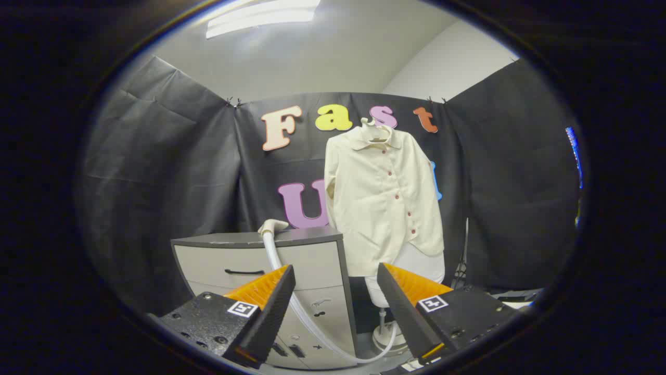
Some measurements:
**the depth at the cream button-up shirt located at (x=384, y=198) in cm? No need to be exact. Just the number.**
55

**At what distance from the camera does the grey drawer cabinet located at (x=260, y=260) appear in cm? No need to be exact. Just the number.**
36

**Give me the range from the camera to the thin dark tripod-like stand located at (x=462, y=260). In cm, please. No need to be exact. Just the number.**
92

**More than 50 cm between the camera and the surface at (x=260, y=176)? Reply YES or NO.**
YES

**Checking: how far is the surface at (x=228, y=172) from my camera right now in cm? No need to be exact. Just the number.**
78

